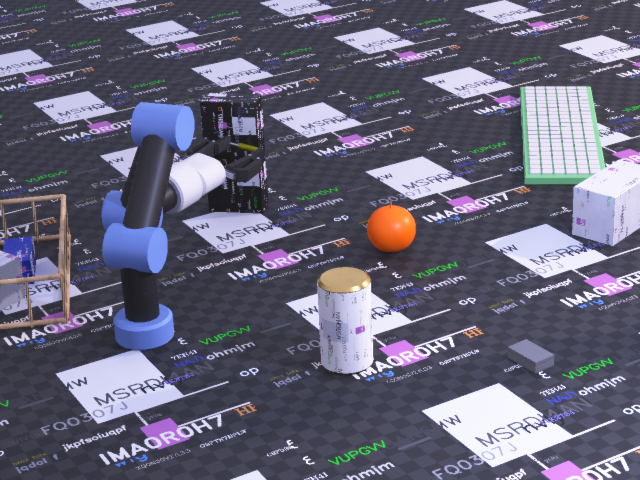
Checking the block seen at (530, 356) against the keyboard seen at (559, 135), the farther from the camera turns out to be the keyboard.
Looking through the camera, the box seen at (241, 129) is about 2.23 m away.
By my estimate, the surface at (93, 162) is 2.51 m from the camera.
The can seen at (345, 320) is at a depth of 1.79 m.
In this image, the depth of the surface at (7, 256) is roughly 2.03 m.
Of the surface at (333, 336) and the surface at (243, 156), the shallower in depth is the surface at (333, 336).
In this image, the depth of the surface at (592, 137) is roughly 2.47 m.
The Euclidean distance from the can seen at (345, 320) to the block seen at (530, 356) measures 0.24 m.
